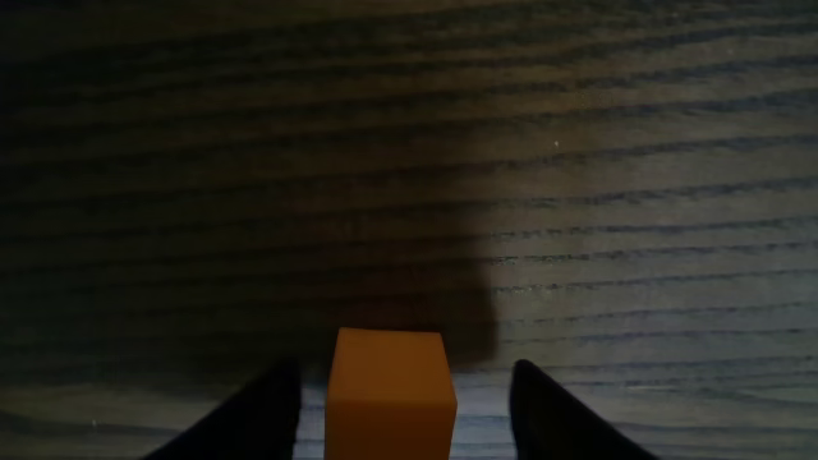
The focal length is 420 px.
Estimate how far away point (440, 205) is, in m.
0.10
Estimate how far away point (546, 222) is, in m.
0.10
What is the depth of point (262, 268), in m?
0.10
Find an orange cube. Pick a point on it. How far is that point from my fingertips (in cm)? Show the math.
Where the fingertips would meet: at (401, 384), depth: about 9.6 cm
Orange cube: at (390, 395), depth: about 7.9 cm
Ahead = object depth - fingertip depth = 7.9 - 9.6 = -1.7 cm
Right of the fingertips: about -0.2 cm
Down from the fingertips: about -0.4 cm
Total distance = sqrt(ahead^2 + right^2 + down^2) = sqrt((-1.7)^2 + (-0.2)^2 + (-0.4)^2) = 1.8 cm
